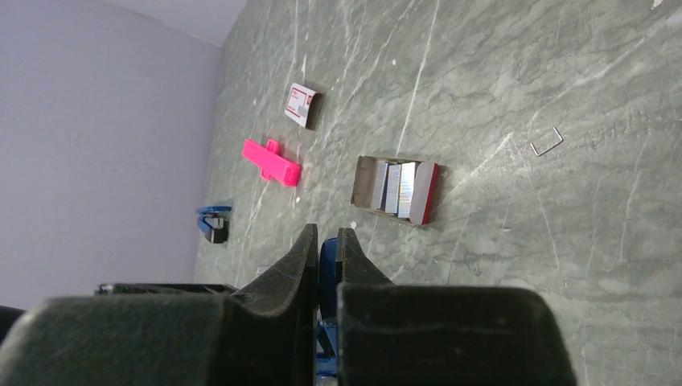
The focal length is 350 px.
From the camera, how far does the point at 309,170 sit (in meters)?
0.36

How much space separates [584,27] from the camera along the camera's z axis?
154 millimetres

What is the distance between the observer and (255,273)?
457mm

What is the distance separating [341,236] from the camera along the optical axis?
0.13m

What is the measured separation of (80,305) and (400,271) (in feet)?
0.69

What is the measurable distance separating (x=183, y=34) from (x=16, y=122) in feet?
1.30

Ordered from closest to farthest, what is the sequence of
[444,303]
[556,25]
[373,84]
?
[444,303] → [556,25] → [373,84]

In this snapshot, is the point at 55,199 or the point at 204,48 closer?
the point at 55,199

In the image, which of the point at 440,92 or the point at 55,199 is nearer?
the point at 440,92

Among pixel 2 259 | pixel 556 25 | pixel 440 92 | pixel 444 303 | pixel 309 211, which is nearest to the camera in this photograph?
pixel 444 303

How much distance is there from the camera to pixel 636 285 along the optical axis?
4.99 inches

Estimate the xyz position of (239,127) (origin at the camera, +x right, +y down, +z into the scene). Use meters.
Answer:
(-0.194, -0.115, 0.626)

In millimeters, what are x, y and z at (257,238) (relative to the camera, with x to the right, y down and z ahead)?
(-120, 63, 467)

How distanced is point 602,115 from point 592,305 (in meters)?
0.08

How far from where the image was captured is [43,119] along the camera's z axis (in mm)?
686

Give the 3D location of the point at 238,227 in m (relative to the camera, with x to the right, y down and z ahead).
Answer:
(-0.171, 0.058, 0.549)

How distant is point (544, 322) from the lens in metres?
0.03

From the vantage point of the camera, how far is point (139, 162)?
76.9 cm

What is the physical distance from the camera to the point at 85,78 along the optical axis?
734mm

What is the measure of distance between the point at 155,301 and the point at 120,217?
0.84 m

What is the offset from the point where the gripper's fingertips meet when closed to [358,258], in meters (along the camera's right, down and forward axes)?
(0.009, 0.001, -0.045)

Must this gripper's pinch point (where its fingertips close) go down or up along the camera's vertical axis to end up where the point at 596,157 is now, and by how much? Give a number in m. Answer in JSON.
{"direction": "up", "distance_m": 0.033}

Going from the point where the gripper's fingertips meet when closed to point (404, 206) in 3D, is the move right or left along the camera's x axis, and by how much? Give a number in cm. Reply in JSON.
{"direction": "right", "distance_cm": 4.3}

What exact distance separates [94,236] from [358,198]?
2.262 ft

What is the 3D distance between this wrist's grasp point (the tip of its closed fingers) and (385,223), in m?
0.11

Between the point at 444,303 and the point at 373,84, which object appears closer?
the point at 444,303

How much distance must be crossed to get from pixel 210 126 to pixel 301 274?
860mm
